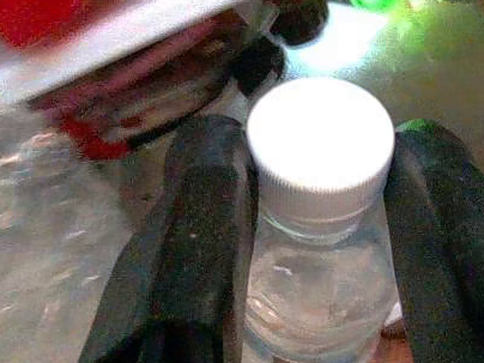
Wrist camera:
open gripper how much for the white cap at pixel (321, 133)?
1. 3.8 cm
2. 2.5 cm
2. 2.5 cm
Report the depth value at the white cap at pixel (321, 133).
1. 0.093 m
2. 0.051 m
1. 0.093 m
